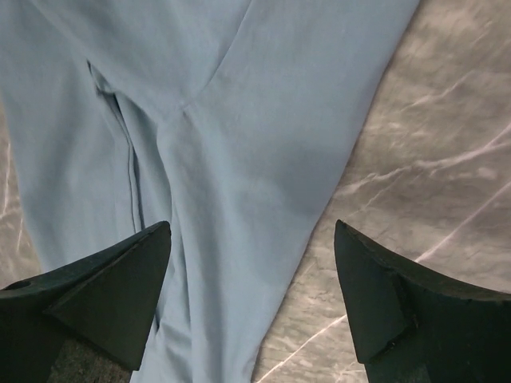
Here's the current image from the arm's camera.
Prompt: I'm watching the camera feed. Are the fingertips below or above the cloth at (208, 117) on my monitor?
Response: below

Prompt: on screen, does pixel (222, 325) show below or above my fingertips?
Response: below

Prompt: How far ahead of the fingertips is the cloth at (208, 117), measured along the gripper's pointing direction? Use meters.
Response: 0.076 m

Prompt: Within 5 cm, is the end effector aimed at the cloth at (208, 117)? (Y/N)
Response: Y

